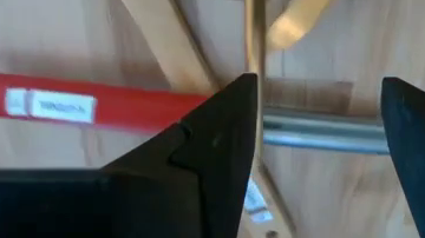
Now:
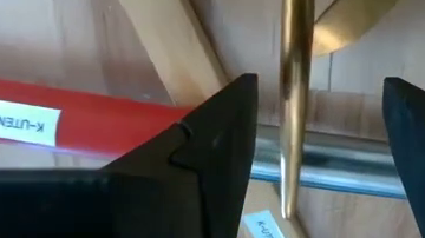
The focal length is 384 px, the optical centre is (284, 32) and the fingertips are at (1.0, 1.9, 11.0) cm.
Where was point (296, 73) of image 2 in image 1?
[256, 64]
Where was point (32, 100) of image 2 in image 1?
[73, 92]
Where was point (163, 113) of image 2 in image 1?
[167, 97]
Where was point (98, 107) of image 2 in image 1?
[121, 95]
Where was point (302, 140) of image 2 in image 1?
[263, 110]
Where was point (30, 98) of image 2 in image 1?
[73, 90]
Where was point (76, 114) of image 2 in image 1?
[106, 101]
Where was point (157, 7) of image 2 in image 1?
[161, 24]
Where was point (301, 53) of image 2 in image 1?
[259, 51]
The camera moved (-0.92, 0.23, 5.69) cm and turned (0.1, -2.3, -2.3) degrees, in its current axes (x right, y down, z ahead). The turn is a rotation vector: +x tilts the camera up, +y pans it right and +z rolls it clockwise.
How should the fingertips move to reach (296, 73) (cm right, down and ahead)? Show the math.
Same point in image 1: (256, 64)
Lens distortion: small
Corrected for the turn = (256, 64) rotated by (-0.1, 2.3, 2.3) degrees = (270, 64)
Shift in x = 270 − 296 = -26 px
Pixels from centre = 270 − 284 = -14 px
Depth = (focal length × move right − pixels from centre × move ahead) ÷ shift = (384 × (-0.92) − (-14) × 5.69) ÷ (-26) = (-353.28 − (-79.66)) ÷ (-26) = -273.62 ÷ (-26) = 10.5 cm
Right of the camera = (x − centre x) × depth ÷ focal length = (296 − 284) × 10.5 ÷ 384 = 0.3 cm
Down from the camera = (y − centre y) × depth ÷ focal length = (73 − 32) × 10.5 ÷ 384 = 1.1 cm
Offset = (right, down, depth) − fingertips = (0.3, 1.1, 10.5) − (1.0, 1.9, 11.0) = (-0.7, -0.8, -0.5) cm
Would closing now pinch that exact spot? yes
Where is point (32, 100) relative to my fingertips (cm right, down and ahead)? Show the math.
Same point in image 1: (73, 92)
Lens distortion: small
Corrected for the turn = (73, 92) rotated by (-0.1, 2.3, 2.3) degrees = (90, 83)
Shift in x = 90 − 32 = 58 px
Pixels from centre = 90 − 284 = -194 px
Depth = (focal length × move right − pixels from centre × move ahead) ÷ shift = (384 × (-0.92) − (-194) × 5.69) ÷ 58 = (-353.28 − (-1103.86)) ÷ 58 = 750.58 ÷ 58 = 12.9 cm
Right of the camera = (x − centre x) × depth ÷ focal length = (32 − 284) × 12.9 ÷ 384 = -8.5 cm
Down from the camera = (y − centre y) × depth ÷ focal length = (100 − 32) × 12.9 ÷ 384 = 2.3 cm
Offset = (right, down, depth) − fingertips = (-8.5, 2.3, 12.9) − (1.0, 1.9, 11.0) = (-9.5, 0.4, 1.9) cm
Would closing now pinch that exact spot? no
